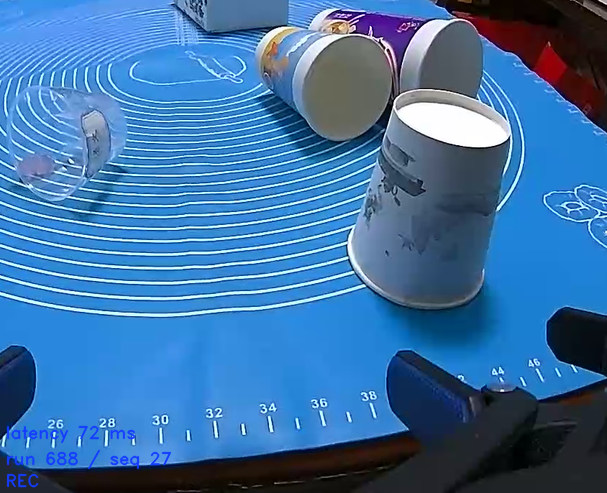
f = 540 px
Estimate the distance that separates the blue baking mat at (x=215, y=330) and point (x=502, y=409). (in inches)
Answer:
5.9 inches
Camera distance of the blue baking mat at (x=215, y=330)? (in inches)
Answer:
8.6 inches
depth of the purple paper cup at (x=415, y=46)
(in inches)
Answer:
12.9 inches
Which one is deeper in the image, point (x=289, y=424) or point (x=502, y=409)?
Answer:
point (x=289, y=424)
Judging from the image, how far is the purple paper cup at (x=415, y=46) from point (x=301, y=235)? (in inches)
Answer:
6.1 inches
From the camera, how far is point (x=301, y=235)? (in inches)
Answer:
10.7 inches
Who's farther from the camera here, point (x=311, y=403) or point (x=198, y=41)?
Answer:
point (x=198, y=41)
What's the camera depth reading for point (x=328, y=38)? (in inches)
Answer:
12.4 inches
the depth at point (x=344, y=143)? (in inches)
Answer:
13.7 inches
